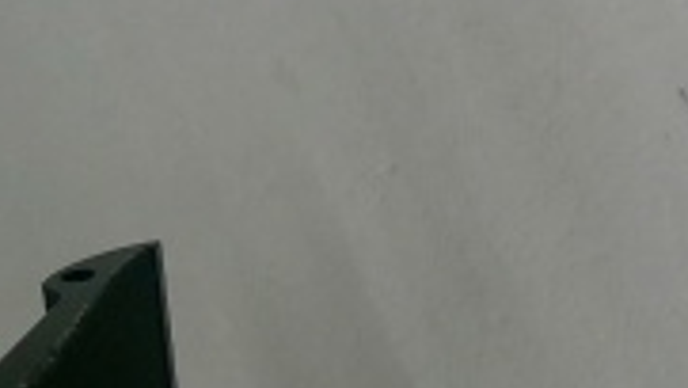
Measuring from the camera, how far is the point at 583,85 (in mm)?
192

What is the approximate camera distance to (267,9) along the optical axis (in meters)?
0.19

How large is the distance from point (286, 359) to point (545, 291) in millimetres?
60

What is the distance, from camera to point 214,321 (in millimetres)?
181

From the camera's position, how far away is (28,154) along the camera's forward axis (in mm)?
187

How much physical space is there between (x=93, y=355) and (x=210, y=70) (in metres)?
0.12

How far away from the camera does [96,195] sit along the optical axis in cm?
18.5

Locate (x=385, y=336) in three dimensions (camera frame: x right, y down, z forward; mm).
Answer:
(9, 31, 181)

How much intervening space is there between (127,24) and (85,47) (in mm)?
11

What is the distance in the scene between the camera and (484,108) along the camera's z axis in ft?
0.62

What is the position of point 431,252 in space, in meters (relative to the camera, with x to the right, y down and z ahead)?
(0.020, 0.013, 0.184)

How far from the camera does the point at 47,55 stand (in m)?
0.19

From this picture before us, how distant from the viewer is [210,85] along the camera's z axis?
19.0 cm

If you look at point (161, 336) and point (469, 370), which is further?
point (469, 370)

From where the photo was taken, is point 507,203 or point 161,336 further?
point 507,203

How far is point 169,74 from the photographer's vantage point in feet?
0.62

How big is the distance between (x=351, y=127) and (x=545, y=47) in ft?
0.16

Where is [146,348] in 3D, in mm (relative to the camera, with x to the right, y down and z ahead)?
(-23, 18, 98)

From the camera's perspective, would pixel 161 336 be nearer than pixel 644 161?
Yes

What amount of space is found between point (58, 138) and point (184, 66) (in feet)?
0.10
